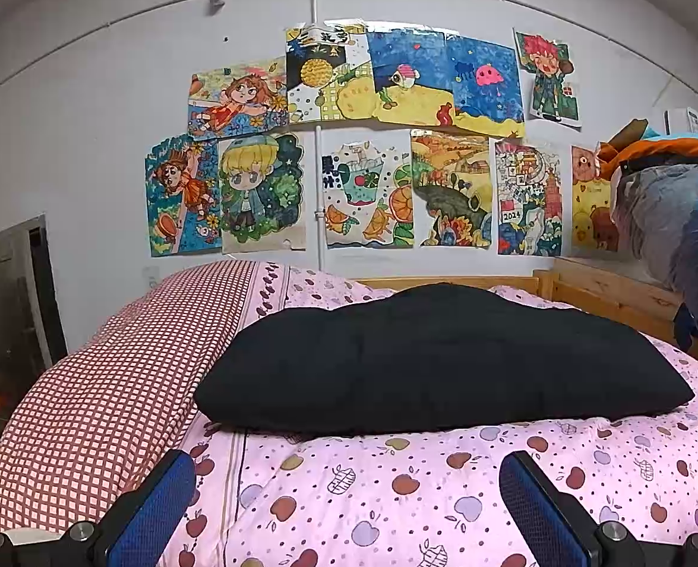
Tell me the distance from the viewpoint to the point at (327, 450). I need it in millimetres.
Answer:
221
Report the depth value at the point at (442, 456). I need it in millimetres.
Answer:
202
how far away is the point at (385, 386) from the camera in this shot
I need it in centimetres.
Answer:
24.7
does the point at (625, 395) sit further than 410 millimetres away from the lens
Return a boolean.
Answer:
False
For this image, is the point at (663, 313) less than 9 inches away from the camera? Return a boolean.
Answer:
False
